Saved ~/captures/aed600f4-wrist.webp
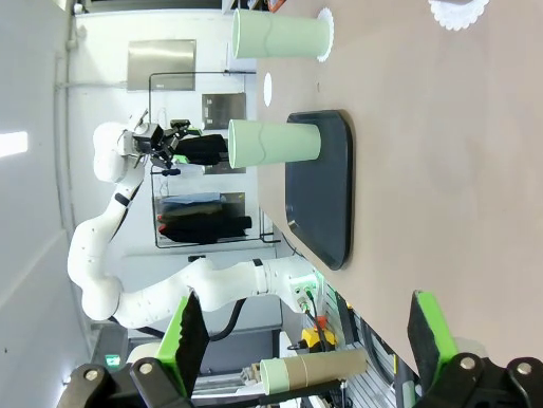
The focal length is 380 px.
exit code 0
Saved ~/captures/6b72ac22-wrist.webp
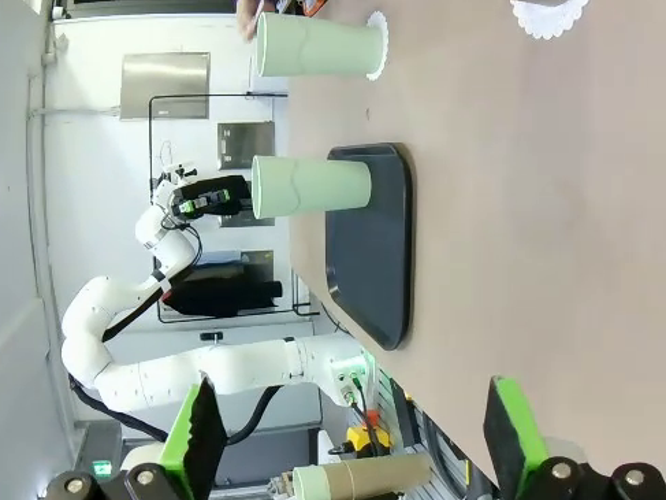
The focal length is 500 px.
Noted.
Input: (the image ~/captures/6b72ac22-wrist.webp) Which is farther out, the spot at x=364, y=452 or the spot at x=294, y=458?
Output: The spot at x=294, y=458
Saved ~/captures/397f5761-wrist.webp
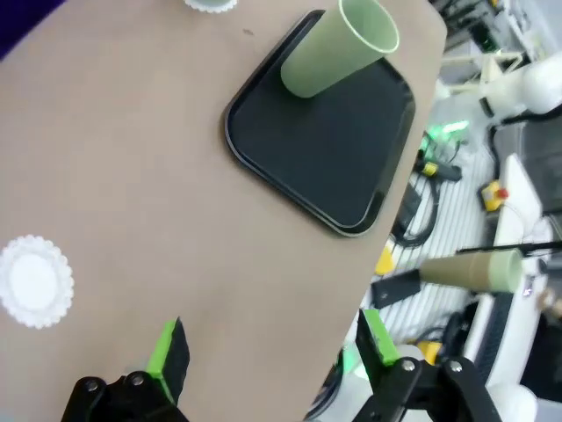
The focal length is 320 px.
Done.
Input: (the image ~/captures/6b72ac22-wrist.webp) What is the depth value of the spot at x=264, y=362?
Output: Approximately 1.09 m
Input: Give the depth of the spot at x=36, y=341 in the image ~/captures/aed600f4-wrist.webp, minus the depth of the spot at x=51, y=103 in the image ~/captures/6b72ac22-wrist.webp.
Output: -1.03 m
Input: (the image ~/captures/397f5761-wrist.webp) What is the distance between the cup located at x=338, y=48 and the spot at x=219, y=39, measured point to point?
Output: Approximately 0.18 m
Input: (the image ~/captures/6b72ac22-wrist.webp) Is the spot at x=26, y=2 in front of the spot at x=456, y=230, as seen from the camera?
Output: No
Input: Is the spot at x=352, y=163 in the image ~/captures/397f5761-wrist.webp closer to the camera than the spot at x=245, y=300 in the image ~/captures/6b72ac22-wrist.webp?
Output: Yes
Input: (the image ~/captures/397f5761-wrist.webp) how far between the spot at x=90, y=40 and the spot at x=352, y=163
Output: Approximately 0.40 m
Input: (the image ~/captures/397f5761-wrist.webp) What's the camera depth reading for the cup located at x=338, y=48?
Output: Approximately 0.31 m
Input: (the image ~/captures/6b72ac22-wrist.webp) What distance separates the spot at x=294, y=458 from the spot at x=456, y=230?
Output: Approximately 5.37 m
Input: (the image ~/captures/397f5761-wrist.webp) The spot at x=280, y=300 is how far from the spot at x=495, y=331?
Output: Approximately 0.78 m
